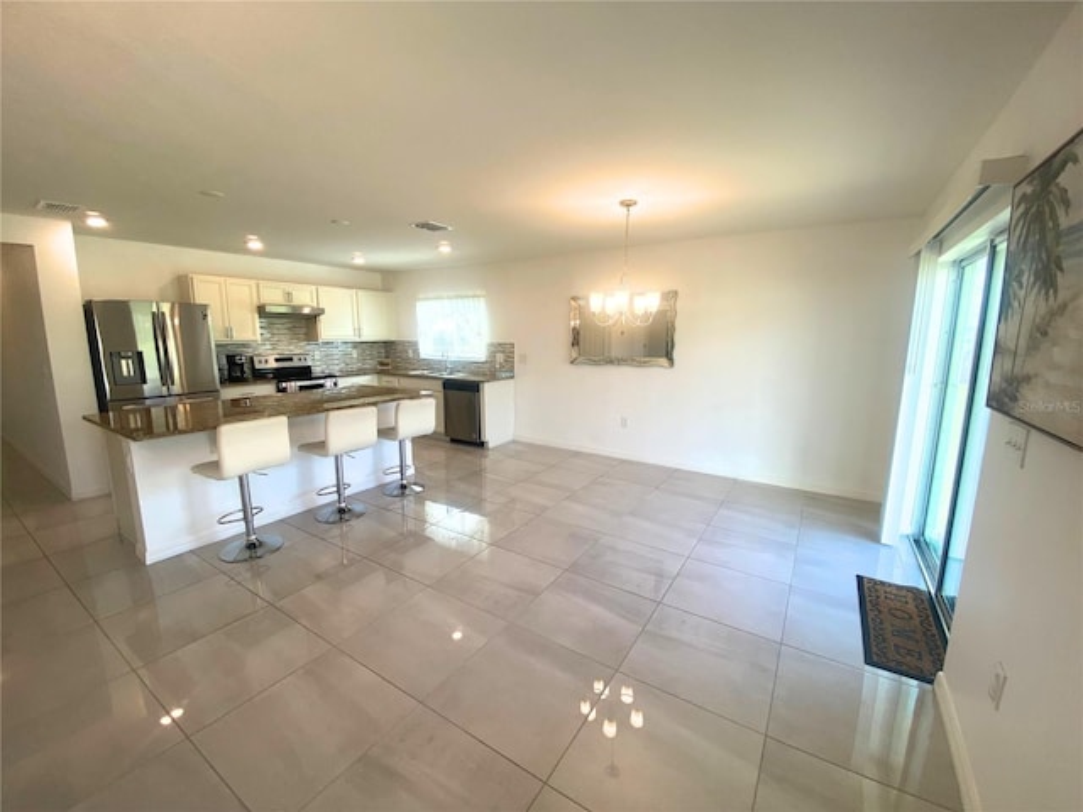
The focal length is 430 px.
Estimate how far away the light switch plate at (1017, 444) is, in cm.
145.4
